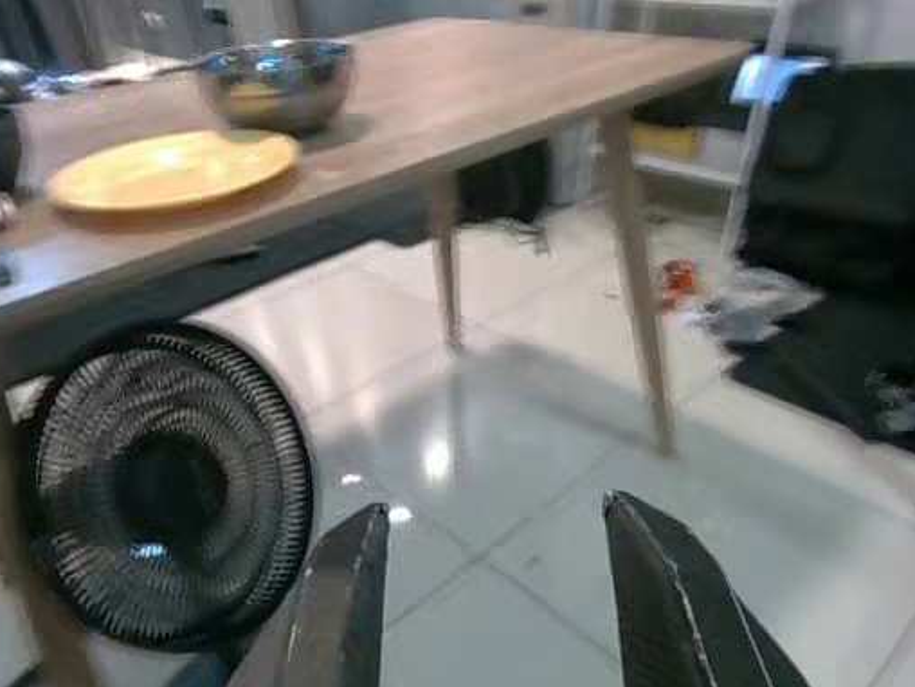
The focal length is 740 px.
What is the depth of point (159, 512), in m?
0.607
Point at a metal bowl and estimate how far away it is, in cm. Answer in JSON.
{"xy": [274, 83], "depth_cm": 64.5}
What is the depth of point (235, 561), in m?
0.645
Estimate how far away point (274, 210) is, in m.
0.534
